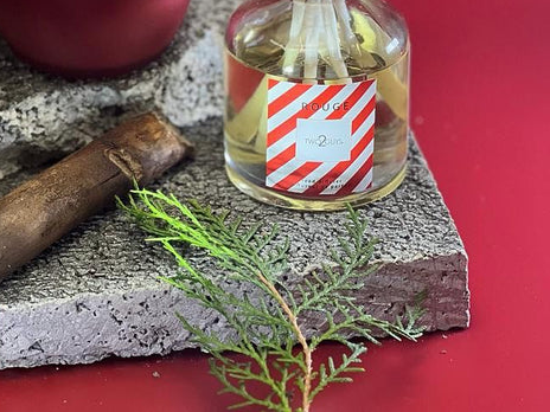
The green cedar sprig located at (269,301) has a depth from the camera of 107 cm.
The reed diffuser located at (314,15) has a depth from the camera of 110 cm.
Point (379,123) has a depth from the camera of 111 cm.
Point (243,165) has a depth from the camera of 113 cm.
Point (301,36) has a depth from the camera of 111 cm.
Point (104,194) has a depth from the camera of 111 cm.
